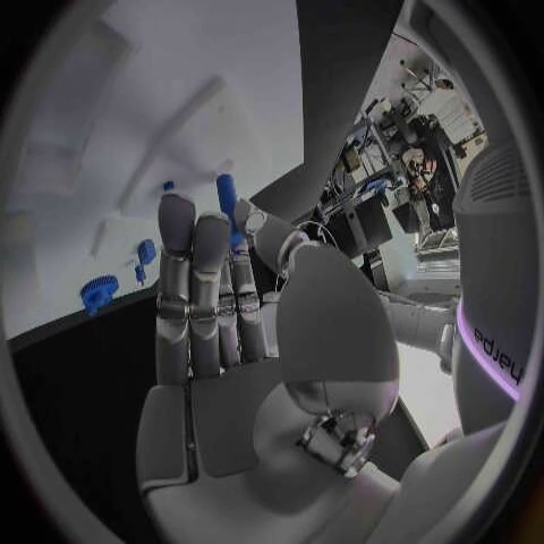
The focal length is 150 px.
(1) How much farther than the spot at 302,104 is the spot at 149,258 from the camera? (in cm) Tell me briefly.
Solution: Around 4.1 centimetres deeper.
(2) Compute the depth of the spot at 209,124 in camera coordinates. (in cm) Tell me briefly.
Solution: Estimated at 7.9 centimetres.
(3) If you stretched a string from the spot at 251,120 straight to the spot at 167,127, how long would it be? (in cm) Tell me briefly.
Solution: Somewhere around 6.2 centimetres.
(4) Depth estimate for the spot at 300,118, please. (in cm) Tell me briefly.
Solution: Roughly 11.6 centimetres from the viewpoint.
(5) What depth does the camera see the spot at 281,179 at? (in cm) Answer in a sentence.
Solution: Its depth is about 23.1 centimetres.
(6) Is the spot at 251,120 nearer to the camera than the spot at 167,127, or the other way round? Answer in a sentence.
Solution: Pretty sure it's the spot at 167,127.
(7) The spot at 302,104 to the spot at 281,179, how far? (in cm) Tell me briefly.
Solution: Somewhere around 13.0 centimetres.
